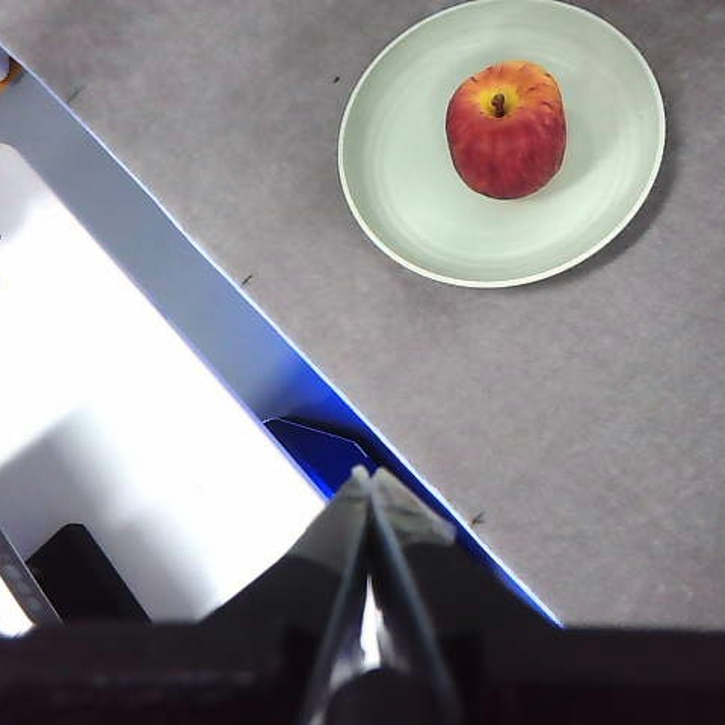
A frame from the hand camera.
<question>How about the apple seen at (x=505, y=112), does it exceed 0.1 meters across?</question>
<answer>No</answer>
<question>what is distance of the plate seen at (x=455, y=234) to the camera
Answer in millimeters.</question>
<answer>436 millimeters</answer>
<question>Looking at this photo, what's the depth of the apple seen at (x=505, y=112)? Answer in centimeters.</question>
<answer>37.6 centimeters</answer>
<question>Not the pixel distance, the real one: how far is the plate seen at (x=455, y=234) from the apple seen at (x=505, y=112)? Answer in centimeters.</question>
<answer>8.5 centimeters</answer>
